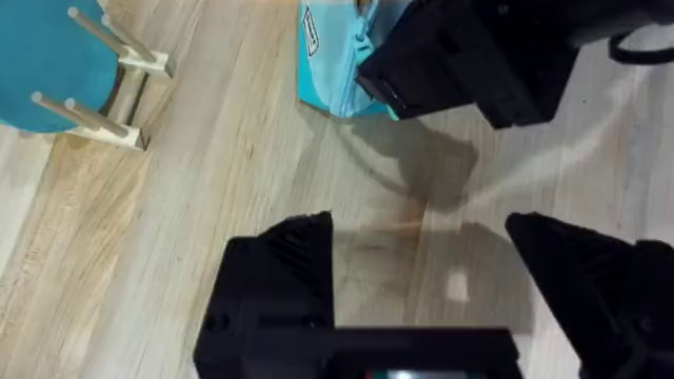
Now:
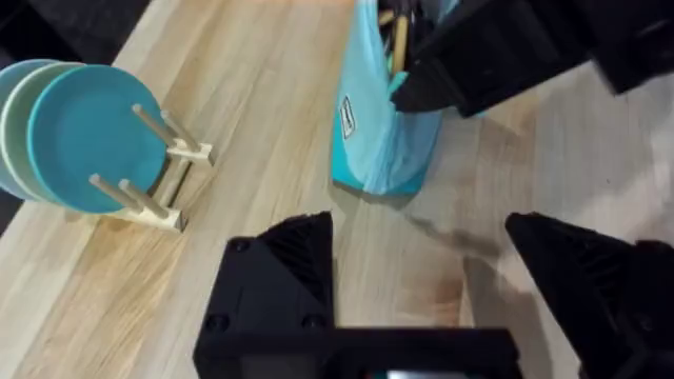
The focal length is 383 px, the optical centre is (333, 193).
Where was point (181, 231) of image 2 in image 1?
[144, 149]
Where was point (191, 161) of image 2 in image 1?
[146, 72]
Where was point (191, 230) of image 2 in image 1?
[154, 147]
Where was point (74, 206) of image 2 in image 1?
[22, 127]
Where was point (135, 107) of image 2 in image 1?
[71, 12]
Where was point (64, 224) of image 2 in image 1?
[20, 141]
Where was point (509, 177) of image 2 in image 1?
hidden
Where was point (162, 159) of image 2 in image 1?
[115, 70]
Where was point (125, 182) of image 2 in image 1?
[72, 102]
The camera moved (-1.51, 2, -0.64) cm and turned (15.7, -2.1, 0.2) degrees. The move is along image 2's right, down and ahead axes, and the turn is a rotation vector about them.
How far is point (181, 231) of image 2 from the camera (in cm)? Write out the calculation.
In image 1: (144, 149)
Lens distortion: small
With the camera's turn undone = (144, 149) rotated by (-15.7, 2.1, -0.2) degrees = (160, 255)
Disparity in y = 255 - 231 = 24 px
Pixels from centre = 255 - 193 = 62 px
Depth = (focal length * move down - pixels from centre * move ahead) / disparity = (383 * 2 - 62 * (-0.64)) / 24 = (766 - (-39.68)) / 24 = 805.68 / 24 = 33.6 cm
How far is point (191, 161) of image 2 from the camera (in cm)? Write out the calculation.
In image 1: (146, 72)
Lens distortion: small
With the camera's turn undone = (146, 72) rotated by (-15.7, 2.1, -0.2) degrees = (171, 182)
Disparity in y = 182 - 161 = 21 px
Pixels from centre = 182 - 193 = -11 px
Depth = (focal length * move down - pixels from centre * move ahead) / disparity = (383 * 2 - (-11) * (-0.64)) / 21 = (766 - 7.04) / 21 = 758.96 / 21 = 36.1 cm
